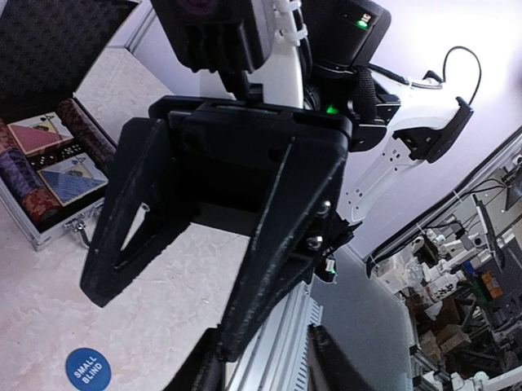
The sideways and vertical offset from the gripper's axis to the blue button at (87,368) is 0.175 m to the left and 0.162 m down.
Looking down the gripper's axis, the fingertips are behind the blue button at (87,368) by 0.056 m.
